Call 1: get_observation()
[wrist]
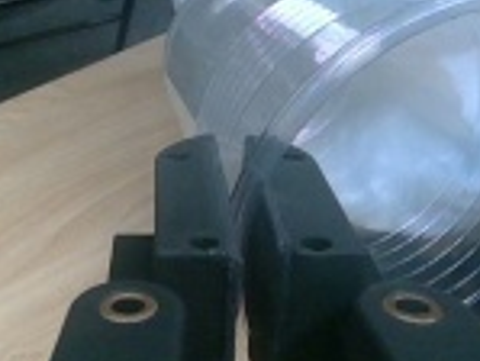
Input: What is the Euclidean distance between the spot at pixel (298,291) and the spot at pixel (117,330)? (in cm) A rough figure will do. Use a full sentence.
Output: The direct distance between the spot at pixel (298,291) and the spot at pixel (117,330) works out to 2 centimeters.
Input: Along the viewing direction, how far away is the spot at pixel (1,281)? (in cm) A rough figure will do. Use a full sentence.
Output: The spot at pixel (1,281) is at a depth of 37 centimeters.
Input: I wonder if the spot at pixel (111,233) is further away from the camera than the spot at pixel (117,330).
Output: yes
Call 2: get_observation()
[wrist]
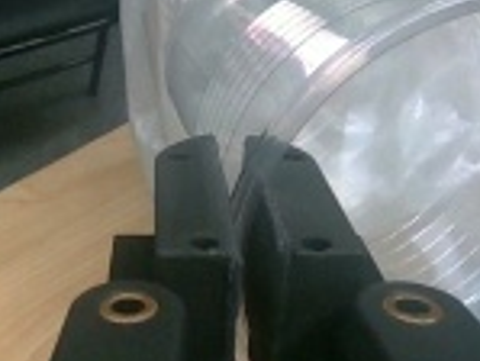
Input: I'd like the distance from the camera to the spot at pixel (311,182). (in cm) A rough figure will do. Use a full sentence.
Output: The spot at pixel (311,182) appears at a camera distance of 10 centimeters.
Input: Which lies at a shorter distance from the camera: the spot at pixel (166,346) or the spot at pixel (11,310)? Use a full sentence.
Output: Of the spot at pixel (166,346) and the spot at pixel (11,310), the lower depth value goes to the spot at pixel (166,346).
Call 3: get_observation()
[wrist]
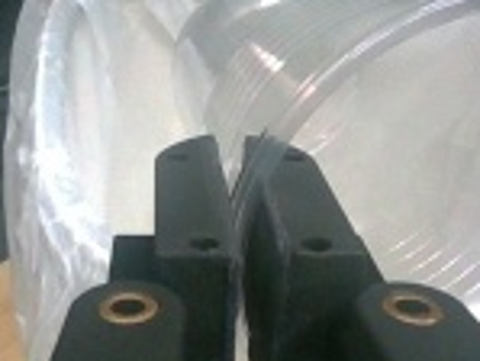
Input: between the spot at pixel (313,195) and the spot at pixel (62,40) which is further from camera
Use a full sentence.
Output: Comparing the spot at pixel (313,195) with the spot at pixel (62,40), the object at greater depth is the spot at pixel (62,40).
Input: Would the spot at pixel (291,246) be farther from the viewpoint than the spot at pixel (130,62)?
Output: no
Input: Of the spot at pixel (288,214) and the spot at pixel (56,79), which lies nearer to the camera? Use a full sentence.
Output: Out of the spot at pixel (288,214) and the spot at pixel (56,79), closest to the camera is the spot at pixel (288,214).
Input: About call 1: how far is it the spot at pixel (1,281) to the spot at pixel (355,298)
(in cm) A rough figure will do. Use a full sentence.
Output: A string stretched from the spot at pixel (1,281) to the spot at pixel (355,298) would measure 33 centimeters.
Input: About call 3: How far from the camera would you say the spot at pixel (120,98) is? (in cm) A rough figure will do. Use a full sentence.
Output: The distance between the lens and the spot at pixel (120,98) is 29 centimeters.
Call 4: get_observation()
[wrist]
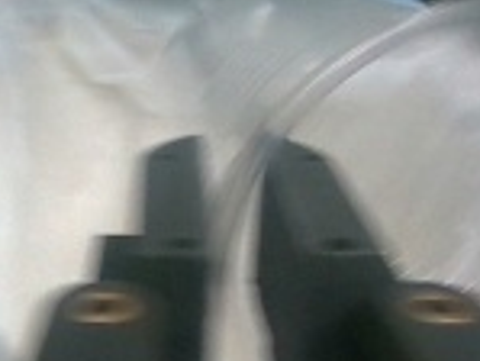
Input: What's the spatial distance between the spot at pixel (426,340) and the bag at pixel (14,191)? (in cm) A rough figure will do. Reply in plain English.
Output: Straight-line distance, the spot at pixel (426,340) to the bag at pixel (14,191): 20 centimeters.
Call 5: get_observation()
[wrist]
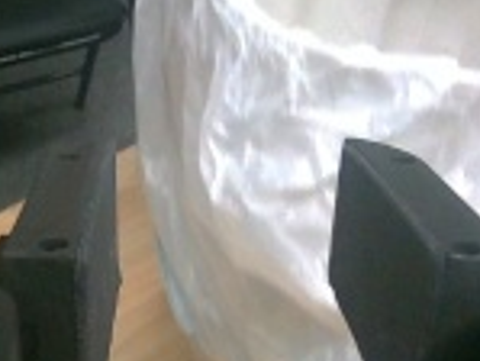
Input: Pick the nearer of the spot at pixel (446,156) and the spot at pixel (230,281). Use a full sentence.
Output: Between the spot at pixel (446,156) and the spot at pixel (230,281), the one more in the foreground is the spot at pixel (446,156).
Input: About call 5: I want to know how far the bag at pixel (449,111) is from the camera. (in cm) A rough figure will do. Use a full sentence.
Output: The camera sees the bag at pixel (449,111) at a depth of 19 centimeters.
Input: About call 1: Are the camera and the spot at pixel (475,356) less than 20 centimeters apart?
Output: yes
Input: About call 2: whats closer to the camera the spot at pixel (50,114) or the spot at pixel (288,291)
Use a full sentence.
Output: Comparing how far the spot at pixel (50,114) and the spot at pixel (288,291) are from the camera, the nearer is the spot at pixel (288,291).
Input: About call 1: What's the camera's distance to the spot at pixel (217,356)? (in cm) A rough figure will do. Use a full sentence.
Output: The camera is separated from the spot at pixel (217,356) by 8 centimeters.
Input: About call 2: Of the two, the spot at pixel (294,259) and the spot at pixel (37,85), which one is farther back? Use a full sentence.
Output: Comparing the spot at pixel (294,259) with the spot at pixel (37,85), the object at greater depth is the spot at pixel (37,85).
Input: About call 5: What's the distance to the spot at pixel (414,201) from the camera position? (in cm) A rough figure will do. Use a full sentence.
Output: Relative to the camera, the spot at pixel (414,201) sits at a depth of 9 centimeters.
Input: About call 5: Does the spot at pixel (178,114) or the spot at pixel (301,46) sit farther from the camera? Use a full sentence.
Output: Depth comparison of the spot at pixel (178,114) and the spot at pixel (301,46): the farther is the spot at pixel (178,114).
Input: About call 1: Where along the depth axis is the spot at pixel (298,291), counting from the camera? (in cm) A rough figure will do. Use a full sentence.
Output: The spot at pixel (298,291) is at a depth of 8 centimeters.
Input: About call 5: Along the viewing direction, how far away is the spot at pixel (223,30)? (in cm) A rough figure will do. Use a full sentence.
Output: The distance from the camera to the spot at pixel (223,30) is 20 centimeters.
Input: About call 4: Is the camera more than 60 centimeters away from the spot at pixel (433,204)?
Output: no
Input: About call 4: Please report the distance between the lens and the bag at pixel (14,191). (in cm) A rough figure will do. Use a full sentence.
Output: The bag at pixel (14,191) lies at roughly 24 centimeters from the camera.
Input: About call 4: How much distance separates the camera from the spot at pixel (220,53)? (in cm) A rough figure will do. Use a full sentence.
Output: The depth at the spot at pixel (220,53) is 28 centimeters.
